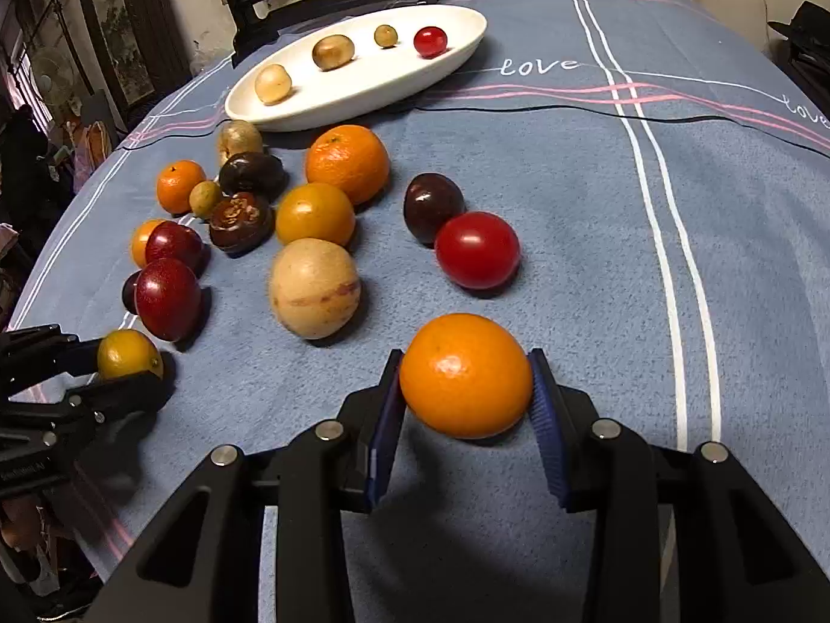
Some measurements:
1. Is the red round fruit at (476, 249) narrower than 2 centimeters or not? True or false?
false
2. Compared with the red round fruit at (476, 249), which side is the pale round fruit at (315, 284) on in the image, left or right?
left
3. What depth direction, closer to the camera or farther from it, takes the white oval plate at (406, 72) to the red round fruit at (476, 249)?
closer
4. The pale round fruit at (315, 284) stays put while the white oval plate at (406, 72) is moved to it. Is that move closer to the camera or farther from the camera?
closer
